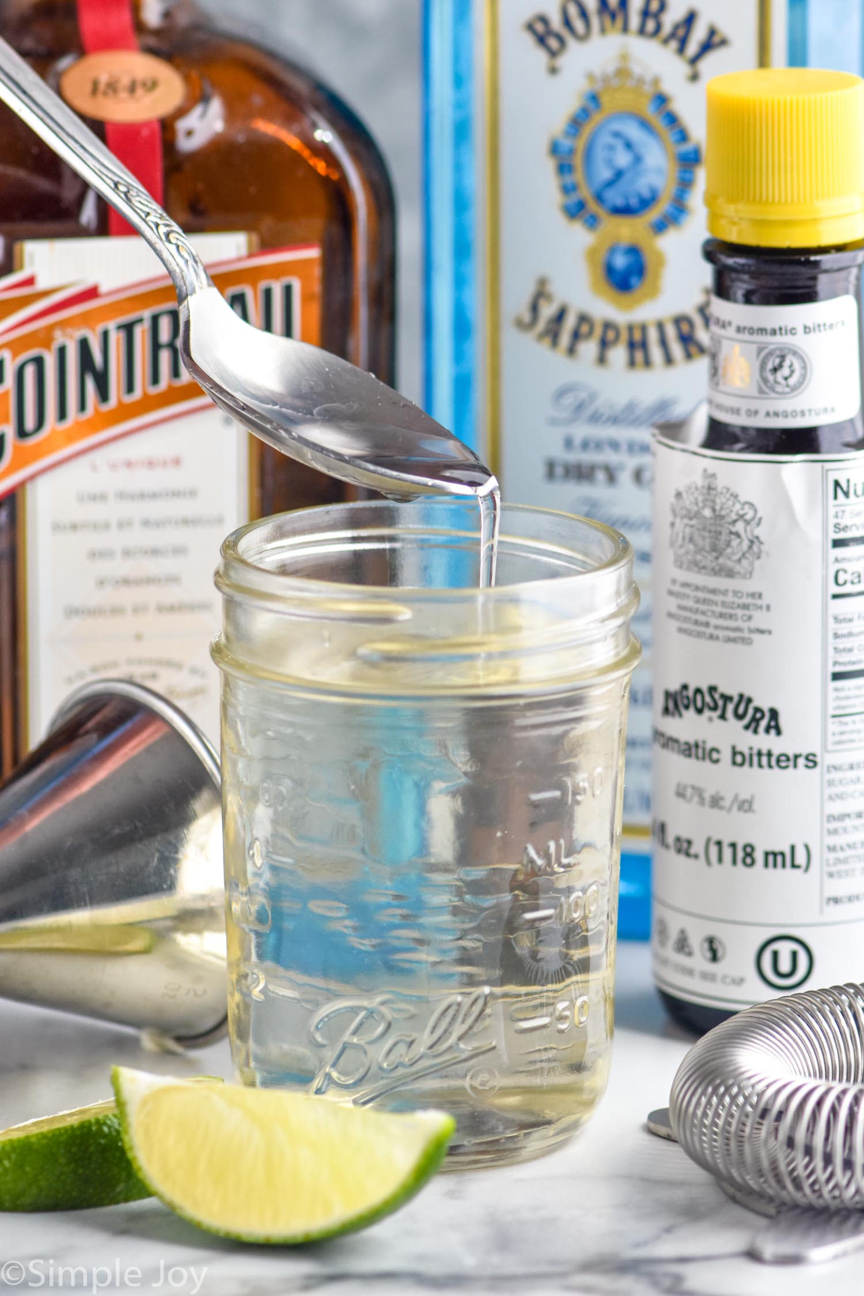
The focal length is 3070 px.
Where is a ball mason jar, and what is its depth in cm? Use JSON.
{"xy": [425, 811], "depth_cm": 50.5}
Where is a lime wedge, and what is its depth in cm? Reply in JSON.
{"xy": [272, 1158], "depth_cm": 48.0}
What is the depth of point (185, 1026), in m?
0.562
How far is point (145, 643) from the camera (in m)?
0.641
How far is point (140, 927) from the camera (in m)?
0.554
